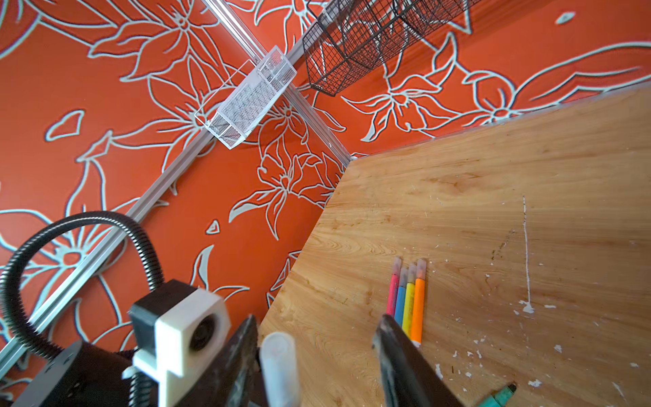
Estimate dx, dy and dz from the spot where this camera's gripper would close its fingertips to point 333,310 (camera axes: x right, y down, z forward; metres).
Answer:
(0.036, 0.185, 0.409)

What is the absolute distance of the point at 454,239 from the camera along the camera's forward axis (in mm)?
409

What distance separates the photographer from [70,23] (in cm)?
50.0

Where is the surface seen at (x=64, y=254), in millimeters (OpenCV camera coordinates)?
(-533, 114, 479)

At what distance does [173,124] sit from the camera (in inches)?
23.72

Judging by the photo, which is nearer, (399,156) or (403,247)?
(403,247)

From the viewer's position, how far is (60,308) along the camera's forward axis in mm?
456

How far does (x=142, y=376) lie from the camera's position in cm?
14.1

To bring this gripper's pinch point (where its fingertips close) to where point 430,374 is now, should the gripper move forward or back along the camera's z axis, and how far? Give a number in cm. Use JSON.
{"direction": "back", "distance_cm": 3.1}

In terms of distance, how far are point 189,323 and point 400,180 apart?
22.78 inches

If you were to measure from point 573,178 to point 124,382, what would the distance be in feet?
1.882

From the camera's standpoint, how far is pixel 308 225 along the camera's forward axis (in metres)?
0.824

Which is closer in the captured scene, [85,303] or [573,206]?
[573,206]

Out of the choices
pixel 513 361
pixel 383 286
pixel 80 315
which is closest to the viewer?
pixel 513 361

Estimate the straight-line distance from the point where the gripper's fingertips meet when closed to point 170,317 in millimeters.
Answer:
86

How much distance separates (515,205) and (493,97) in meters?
0.257

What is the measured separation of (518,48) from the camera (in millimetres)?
417

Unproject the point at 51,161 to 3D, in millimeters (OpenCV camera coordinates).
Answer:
(-555, -69, 474)

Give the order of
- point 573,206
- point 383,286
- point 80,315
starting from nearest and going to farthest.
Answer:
1. point 573,206
2. point 383,286
3. point 80,315

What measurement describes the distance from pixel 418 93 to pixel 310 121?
0.386m

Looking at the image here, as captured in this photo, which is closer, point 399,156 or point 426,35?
point 426,35

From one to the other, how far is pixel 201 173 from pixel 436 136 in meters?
0.667

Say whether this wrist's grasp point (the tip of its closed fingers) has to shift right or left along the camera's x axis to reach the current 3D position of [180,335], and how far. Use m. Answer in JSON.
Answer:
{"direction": "left", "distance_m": 0.069}

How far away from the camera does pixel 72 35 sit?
0.500 metres

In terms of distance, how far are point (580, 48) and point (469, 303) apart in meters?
0.434

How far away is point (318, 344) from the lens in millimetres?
477

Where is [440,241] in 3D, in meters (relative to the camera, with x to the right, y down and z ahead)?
(0.230, 0.079, 0.426)
